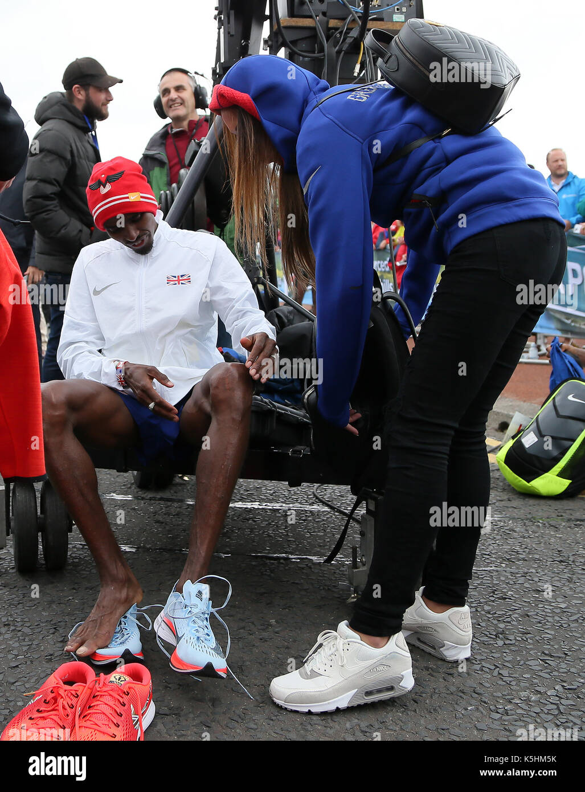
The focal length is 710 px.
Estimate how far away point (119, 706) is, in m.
1.603
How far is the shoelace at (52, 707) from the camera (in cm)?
156.6
